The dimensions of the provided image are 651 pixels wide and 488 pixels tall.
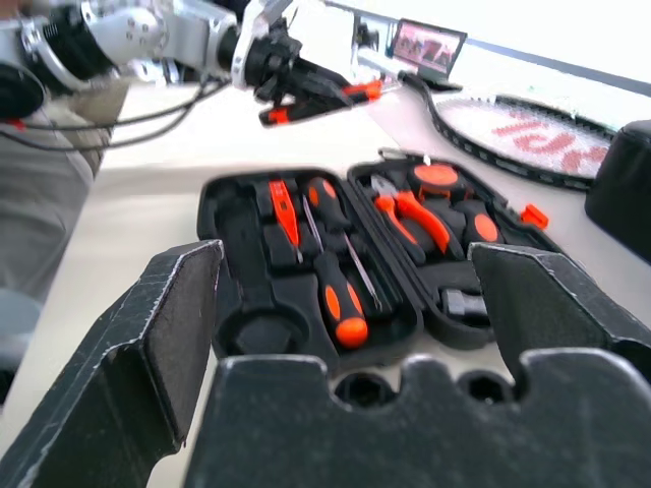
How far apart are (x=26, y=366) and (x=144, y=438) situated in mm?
250

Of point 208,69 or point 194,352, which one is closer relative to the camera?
point 194,352

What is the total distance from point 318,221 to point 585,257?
257 mm

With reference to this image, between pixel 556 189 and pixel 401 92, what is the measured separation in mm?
397

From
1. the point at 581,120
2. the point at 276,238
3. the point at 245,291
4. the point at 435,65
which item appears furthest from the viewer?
the point at 435,65

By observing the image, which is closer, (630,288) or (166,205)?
(630,288)

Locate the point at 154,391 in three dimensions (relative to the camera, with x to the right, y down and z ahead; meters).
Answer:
(-0.027, 0.024, 0.064)

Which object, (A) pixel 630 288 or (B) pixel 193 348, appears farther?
(A) pixel 630 288

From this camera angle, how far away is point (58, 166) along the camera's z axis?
0.857m

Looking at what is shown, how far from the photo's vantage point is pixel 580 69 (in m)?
0.896

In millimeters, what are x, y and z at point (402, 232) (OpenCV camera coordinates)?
(69, -8, 346)

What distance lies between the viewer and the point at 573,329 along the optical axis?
0.064 m

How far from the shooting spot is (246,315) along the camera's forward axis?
0.273m

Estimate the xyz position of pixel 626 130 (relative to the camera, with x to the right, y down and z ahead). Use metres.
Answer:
(0.307, -0.111, 0.402)

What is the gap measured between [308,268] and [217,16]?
0.246 m

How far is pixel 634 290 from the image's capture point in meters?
0.347

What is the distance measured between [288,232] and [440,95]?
21.03 inches

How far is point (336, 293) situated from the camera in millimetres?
287

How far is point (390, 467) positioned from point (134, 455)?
4.6cm

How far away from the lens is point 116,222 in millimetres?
382

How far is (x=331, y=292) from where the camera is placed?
11.36 inches

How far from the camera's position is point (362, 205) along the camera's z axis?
0.383 metres

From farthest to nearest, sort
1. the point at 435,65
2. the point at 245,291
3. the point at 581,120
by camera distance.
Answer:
the point at 435,65, the point at 581,120, the point at 245,291
